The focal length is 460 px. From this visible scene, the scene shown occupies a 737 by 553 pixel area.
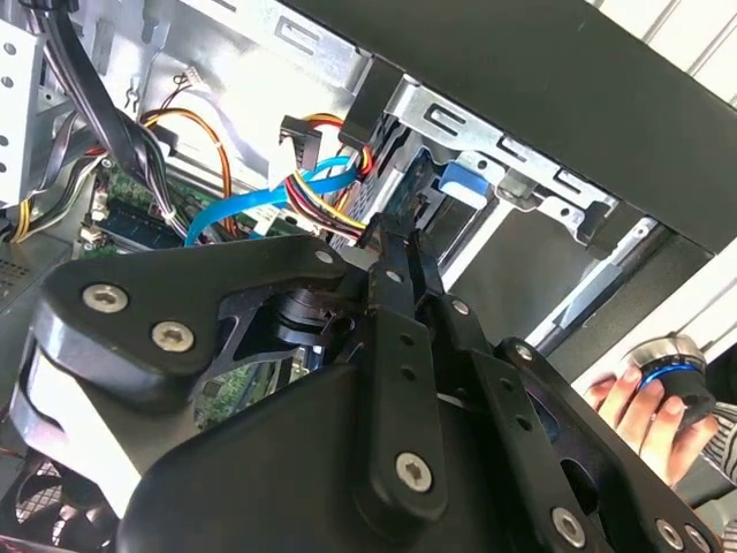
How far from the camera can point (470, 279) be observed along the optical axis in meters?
0.299

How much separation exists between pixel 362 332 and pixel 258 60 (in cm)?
24.3

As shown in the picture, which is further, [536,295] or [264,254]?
[536,295]

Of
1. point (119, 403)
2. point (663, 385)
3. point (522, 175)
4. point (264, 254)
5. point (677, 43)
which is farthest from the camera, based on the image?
point (663, 385)

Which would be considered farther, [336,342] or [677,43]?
[677,43]

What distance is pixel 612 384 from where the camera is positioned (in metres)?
0.416

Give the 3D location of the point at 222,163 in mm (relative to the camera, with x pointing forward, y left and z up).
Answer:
(288, 90, 70)

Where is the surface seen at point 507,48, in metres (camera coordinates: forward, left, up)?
(0.119, -0.037, 0.059)

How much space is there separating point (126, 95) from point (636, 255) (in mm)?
248

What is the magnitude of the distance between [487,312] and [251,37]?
195 millimetres

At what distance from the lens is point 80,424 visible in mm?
66

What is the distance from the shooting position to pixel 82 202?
325 millimetres

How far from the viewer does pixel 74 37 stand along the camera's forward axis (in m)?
0.158

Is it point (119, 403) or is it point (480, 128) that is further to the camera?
point (480, 128)

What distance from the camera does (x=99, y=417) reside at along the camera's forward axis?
0.063 m

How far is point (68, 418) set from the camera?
2.68 inches

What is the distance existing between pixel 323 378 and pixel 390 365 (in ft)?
0.040

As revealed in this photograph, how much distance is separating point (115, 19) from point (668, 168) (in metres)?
0.243

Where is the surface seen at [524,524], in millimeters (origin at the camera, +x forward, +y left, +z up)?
(65, -23, -36)

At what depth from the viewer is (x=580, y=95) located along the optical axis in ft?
0.410

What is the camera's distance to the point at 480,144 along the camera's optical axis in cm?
13.8

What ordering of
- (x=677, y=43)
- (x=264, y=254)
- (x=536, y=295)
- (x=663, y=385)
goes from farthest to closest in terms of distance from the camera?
1. (x=663, y=385)
2. (x=677, y=43)
3. (x=536, y=295)
4. (x=264, y=254)
